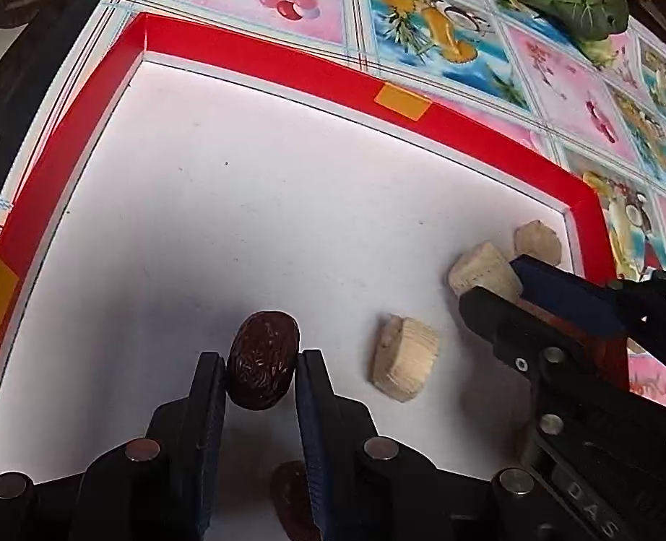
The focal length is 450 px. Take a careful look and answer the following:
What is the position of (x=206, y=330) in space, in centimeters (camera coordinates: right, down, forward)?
(-4.2, 2.0, 14.3)

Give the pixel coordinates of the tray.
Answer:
(254,48)

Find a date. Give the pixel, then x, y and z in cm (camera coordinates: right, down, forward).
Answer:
(262, 361), at (-1.8, 2.4, 11.3)

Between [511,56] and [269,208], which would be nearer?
[269,208]

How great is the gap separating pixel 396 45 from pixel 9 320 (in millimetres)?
262

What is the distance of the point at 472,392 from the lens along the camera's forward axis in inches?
6.76

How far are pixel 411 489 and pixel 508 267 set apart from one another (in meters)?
0.126

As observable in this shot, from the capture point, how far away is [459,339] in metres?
0.179

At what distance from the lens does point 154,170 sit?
0.519 ft

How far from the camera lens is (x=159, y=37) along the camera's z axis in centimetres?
16.7

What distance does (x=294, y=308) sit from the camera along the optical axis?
0.158m

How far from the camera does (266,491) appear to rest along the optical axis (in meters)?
0.130

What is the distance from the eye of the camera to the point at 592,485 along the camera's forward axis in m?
0.085

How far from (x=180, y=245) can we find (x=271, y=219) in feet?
0.121

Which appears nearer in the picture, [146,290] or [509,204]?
[146,290]

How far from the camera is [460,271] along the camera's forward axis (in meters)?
0.173

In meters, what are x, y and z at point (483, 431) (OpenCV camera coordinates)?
(0.063, 0.065, 0.167)

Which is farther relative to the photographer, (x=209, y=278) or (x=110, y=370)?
(x=209, y=278)

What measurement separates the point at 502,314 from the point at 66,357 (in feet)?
0.482
